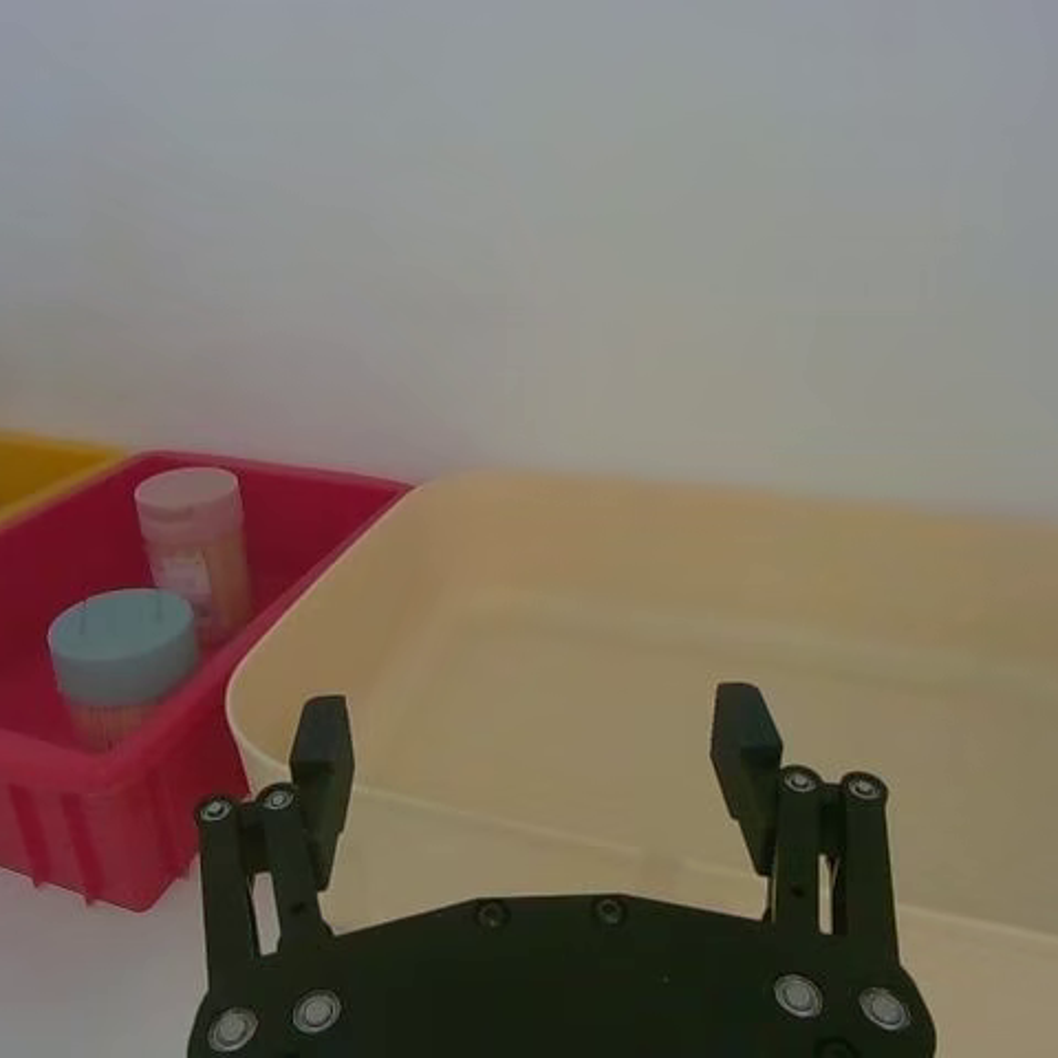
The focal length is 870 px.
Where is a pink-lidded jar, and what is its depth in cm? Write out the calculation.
Location: (188, 508)
Edges: (151, 565), (244, 548)
Apparent span = sqrt((244 - 151)^2 + (565 - 548)^2) = 95 px
True span ≈ 4.5 cm
Distance = focal length * true span / apparent span = 870 * 4.5 / 95 = 41.2 cm
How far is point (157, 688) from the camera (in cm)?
30.4
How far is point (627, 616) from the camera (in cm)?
46.3
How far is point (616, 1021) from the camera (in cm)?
10.0
